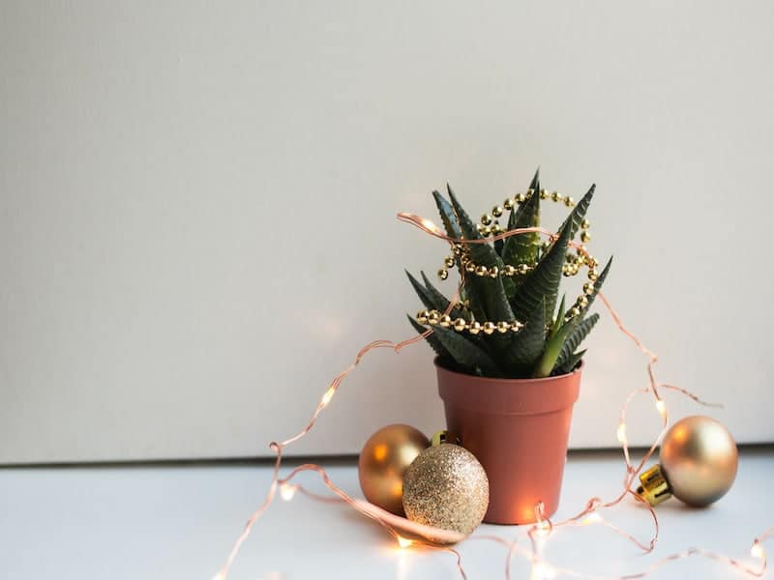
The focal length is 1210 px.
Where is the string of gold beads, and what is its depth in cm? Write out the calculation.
Location: (523, 269)
Edges: (417, 319), (597, 276)
Apparent span = √((597 − 417)² + (319 − 276)²) = 185 px
Physical span ≈ 7.5 cm
Depth = focal length × physical span ÷ apparent span = 1210 × 7.5 ÷ 185 = 49.1 cm
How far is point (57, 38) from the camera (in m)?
0.53
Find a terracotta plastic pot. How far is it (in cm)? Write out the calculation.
Location: (513, 435)
Edges: (491, 379), (546, 514)
Apparent span = √((546 − 491)² + (514 − 379)²) = 146 px
Physical span ≈ 5.9 cm
Depth = focal length × physical span ÷ apparent span = 1210 × 5.9 ÷ 146 = 48.9 cm
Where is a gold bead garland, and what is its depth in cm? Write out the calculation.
Location: (510, 269)
Edges: (417, 313), (589, 226)
Apparent span = √((589 − 417)² + (313 − 226)²) = 193 px
Physical span ≈ 7.8 cm
Depth = focal length × physical span ÷ apparent span = 1210 × 7.8 ÷ 193 = 48.9 cm
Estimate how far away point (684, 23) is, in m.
0.54
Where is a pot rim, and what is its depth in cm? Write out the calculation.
Location: (508, 380)
Edges: (432, 362), (580, 370)
Apparent span = √((580 − 432)² + (370 − 362)²) = 148 px
Physical span ≈ 6.2 cm
Depth = focal length × physical span ÷ apparent span = 1210 × 6.2 ÷ 148 = 50.7 cm
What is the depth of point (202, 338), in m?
0.56
